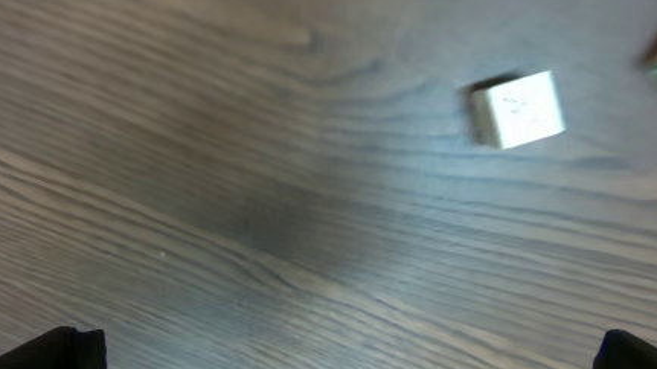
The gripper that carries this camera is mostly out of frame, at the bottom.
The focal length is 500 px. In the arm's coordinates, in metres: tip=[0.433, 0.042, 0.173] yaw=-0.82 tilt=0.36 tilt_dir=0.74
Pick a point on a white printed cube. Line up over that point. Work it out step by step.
White printed cube: at (515, 105)
Spot straight below the gripper: (326, 211)
Error right in the image ~ 0.090 m
Error up in the image ~ 0.057 m
Image right, in the arm's axes = (cos(yaw), sin(yaw)) = (cos(-0.82), sin(-0.82)) = (0.682, -0.731)
Image up, in the arm's axes = (-sin(yaw), cos(yaw)) = (0.731, 0.682)
Move = error right * image right + error up * image up = 0.090 * (0.682, -0.731) + 0.057 * (0.731, 0.682) = (0.103, -0.027) m
Target = tip + move = (0.433, 0.042) + (0.103, -0.027) = (0.536, 0.015) m
Distance to move = sqrt(0.103**2 + (-0.027)**2) = 0.106 m
Already lined up (within 0.02 m)? 0.106 >= 0.02, so no
